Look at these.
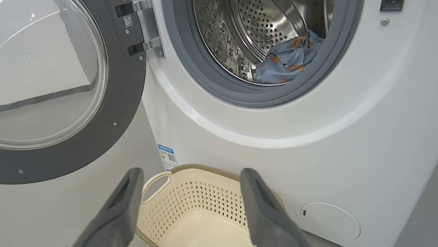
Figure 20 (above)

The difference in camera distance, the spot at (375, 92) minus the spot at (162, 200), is -20.8 centimetres.
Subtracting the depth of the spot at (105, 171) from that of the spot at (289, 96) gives -39.0 centimetres.
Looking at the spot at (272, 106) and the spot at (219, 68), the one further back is the spot at (219, 68).
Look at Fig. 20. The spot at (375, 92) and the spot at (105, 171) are 77.8 centimetres apart.
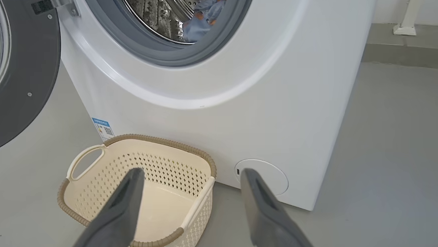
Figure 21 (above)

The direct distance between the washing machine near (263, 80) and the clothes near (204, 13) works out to 21.2 centimetres.
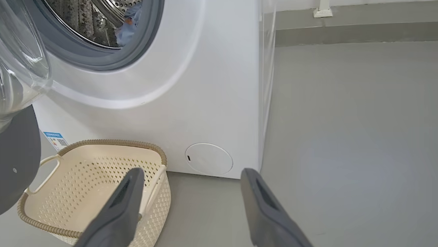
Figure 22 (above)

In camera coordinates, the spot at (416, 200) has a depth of 48.0 centimetres.
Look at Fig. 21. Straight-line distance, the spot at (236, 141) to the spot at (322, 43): 21.1 centimetres.
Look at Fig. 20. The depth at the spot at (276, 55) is 53.1 centimetres.
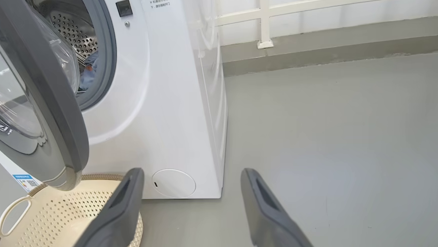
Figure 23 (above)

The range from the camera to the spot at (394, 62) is 106.8 centimetres.
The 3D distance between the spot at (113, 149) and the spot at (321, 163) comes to 50.6 centimetres.
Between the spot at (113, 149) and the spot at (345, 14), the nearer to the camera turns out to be the spot at (113, 149).
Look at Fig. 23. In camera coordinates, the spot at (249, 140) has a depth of 77.2 centimetres.
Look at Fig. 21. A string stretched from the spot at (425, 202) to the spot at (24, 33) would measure 79.0 centimetres.
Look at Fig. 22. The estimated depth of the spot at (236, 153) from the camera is 49.2 centimetres.
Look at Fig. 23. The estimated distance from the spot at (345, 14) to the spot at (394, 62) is 29.1 centimetres.
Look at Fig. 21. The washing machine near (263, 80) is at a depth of 35.7 centimetres.
